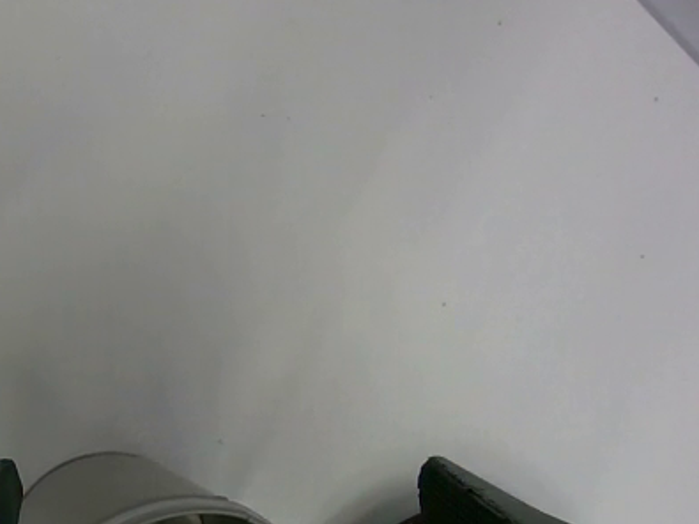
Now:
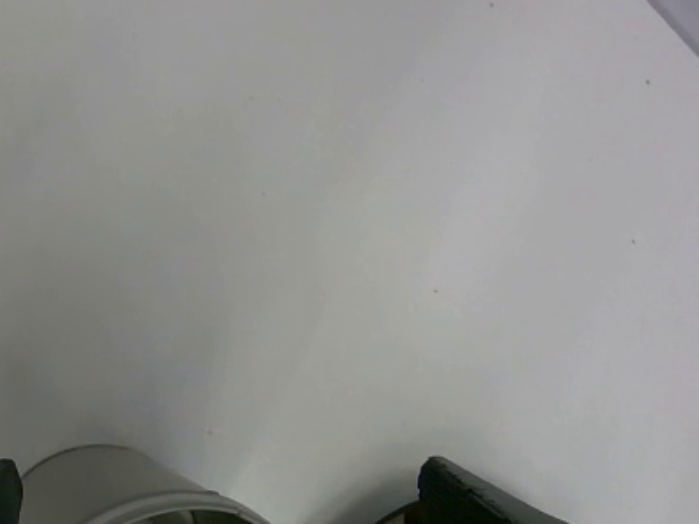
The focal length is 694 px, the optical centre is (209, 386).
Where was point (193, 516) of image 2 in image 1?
[202, 520]
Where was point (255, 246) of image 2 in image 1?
[266, 259]
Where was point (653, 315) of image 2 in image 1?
[663, 329]
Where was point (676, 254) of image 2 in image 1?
[686, 267]
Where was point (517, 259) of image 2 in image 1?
[526, 272]
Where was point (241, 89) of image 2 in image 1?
[253, 105]
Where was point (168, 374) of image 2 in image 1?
[180, 383]
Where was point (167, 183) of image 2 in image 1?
[179, 196]
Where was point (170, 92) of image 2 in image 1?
[184, 108]
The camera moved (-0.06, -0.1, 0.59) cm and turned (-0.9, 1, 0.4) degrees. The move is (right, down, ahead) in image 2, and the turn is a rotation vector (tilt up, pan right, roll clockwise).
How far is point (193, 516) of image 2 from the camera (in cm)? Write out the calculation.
In image 1: (202, 520)
Lens distortion: small
Corrected for the turn = (202, 520) rotated by (0.9, -1, -0.4) degrees = (191, 509)
Parallax in y = 509 - 516 = -7 px, too small to triangulate
Estimated depth ≈ 36.1 cm
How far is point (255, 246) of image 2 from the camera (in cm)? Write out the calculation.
In image 1: (266, 259)
Lens distortion: small
Corrected for the turn = (266, 259) rotated by (0.9, -1, -0.4) degrees = (253, 248)
Parallax in x = 253 - 255 = -2 px, too small to triangulate
Estimated depth ≈ 37.4 cm
